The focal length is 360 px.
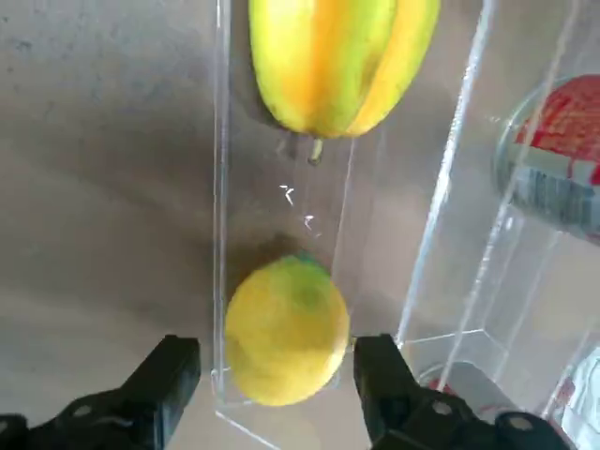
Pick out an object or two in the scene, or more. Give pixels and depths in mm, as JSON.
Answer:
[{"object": "larger yellow-green fruit", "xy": [342, 56], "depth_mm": 118}, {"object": "yellow fruit", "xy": [286, 330], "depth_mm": 158}]

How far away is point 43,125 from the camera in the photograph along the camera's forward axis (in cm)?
15.0

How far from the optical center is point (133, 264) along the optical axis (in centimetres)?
18.8

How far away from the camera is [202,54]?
15.8cm

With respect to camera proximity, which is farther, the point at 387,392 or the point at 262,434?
the point at 262,434

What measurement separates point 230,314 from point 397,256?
12.3 cm

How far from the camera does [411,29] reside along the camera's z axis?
0.127 metres

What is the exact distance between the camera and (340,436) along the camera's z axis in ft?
1.011

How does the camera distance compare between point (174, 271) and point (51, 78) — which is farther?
point (174, 271)

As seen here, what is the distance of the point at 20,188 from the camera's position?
6.20 inches

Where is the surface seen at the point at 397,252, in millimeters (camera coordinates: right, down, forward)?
(63, 16, 242)

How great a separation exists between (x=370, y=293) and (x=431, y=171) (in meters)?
0.091

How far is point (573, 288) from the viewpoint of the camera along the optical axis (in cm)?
32.7

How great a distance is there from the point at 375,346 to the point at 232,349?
77 mm

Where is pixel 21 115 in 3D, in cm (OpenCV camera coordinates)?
(-11.5, -4.6, 14.7)

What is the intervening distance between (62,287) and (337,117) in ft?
0.520

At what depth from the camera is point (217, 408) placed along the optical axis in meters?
0.249
